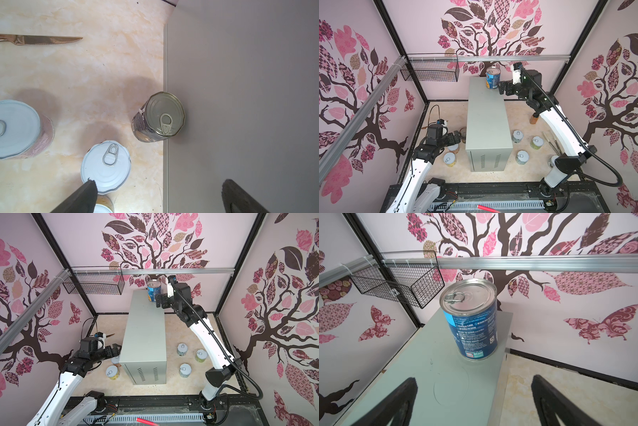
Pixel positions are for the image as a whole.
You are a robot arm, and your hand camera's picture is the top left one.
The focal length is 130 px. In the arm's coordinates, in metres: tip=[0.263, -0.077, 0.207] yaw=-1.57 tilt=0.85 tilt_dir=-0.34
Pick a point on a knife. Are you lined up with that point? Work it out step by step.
Knife: at (26, 39)
Spot straight below the gripper: (126, 172)
Gap right in the image ≈ -0.204 m
Gap up in the image ≈ 0.229 m
Image right, in the arm's axes = (cos(yaw), sin(yaw)) = (cos(-1.57), sin(-1.57)) = (0.001, -1.000)
Image up, in the arm's axes = (-sin(yaw), cos(yaw)) = (1.000, 0.001)
Move = gap right * image right + gap up * image up = -0.204 * (0.001, -1.000) + 0.229 * (1.000, 0.001) = (0.229, 0.204) m
New position = tip + move = (0.263, -0.077) + (0.229, 0.204) = (0.492, 0.127) m
Length of the move = sqrt(0.229^2 + 0.204^2) = 0.307 m
Lined up (within 0.02 m)? 0.307 >= 0.02, so no
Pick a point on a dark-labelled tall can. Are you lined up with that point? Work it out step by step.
Dark-labelled tall can: at (159, 117)
Spot straight below the gripper: (126, 172)
Gap right in the image ≈ 0.041 m
Gap up in the image ≈ 0.080 m
Image right, in the arm's axes = (cos(yaw), sin(yaw)) = (cos(-1.57), sin(-1.57)) = (0.001, -1.000)
Image up, in the arm's axes = (-sin(yaw), cos(yaw)) = (1.000, 0.001)
Move = gap right * image right + gap up * image up = 0.041 * (0.001, -1.000) + 0.080 * (1.000, 0.001) = (0.080, -0.041) m
New position = tip + move = (0.263, -0.077) + (0.080, -0.041) = (0.343, -0.118) m
Length of the move = sqrt(0.080^2 + (-0.041)^2) = 0.090 m
Lined up (within 0.02 m)? 0.090 >= 0.02, so no
